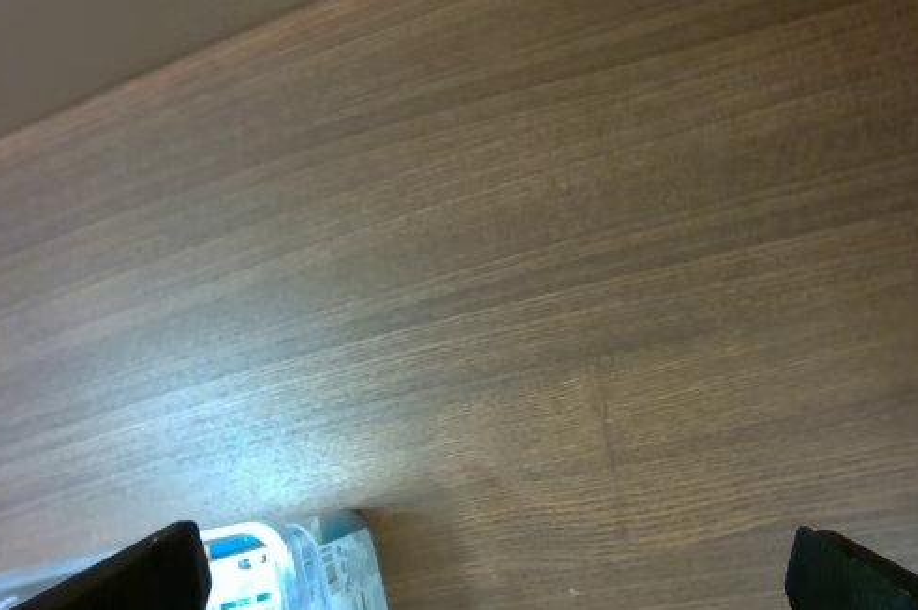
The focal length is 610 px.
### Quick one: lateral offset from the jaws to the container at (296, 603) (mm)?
left by 97 mm

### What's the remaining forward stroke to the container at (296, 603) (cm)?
12.2 cm

